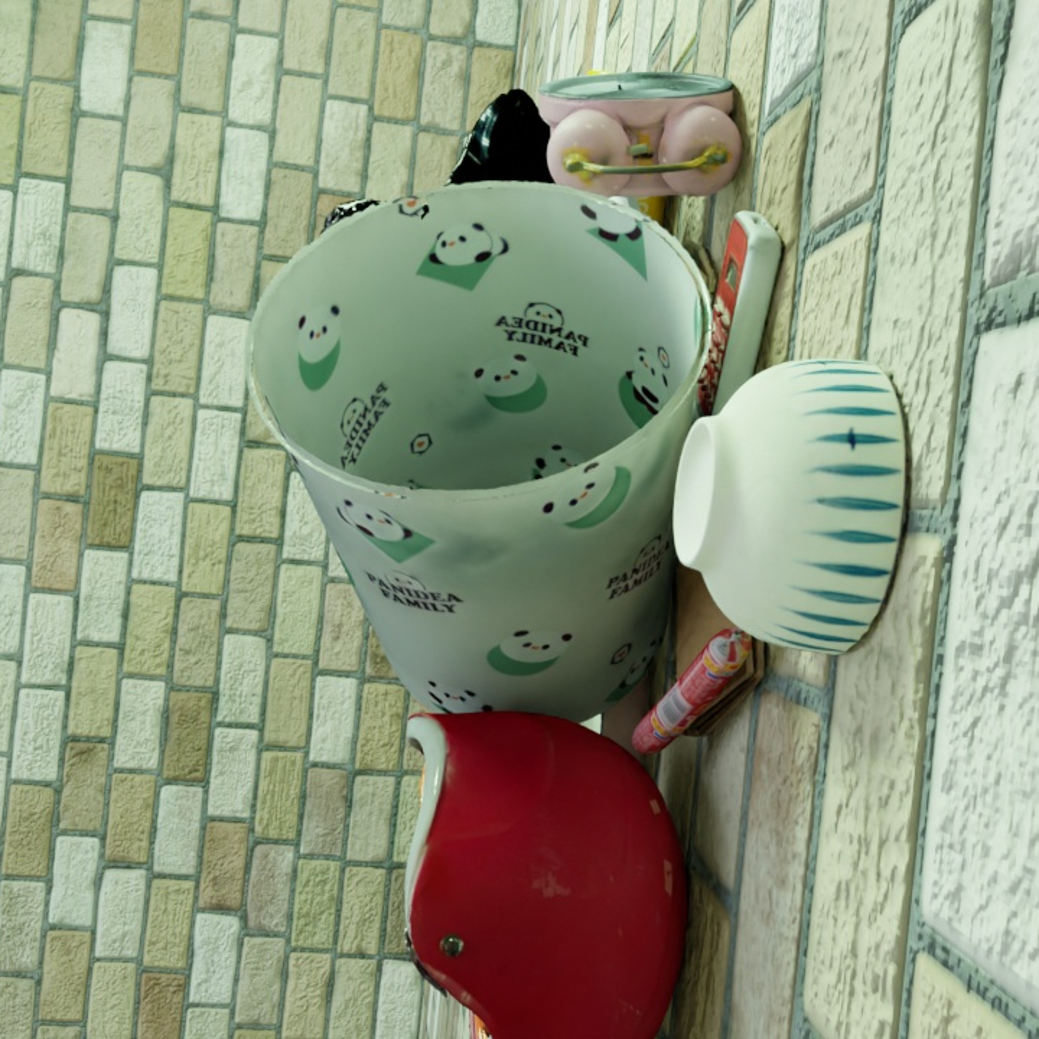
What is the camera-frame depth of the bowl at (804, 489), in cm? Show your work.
Edges: (791, 361), (789, 647)
Physical size parallel to the image plane ≈ 11.2 cm
Size in pixels = √((791 - 789)² + (647 - 361)²) = 286 px
Focal length ≈ 1320 px
Distance = focal length · physical size / size in pixels = 1320 · 11.2 / 286 = 51.7 cm
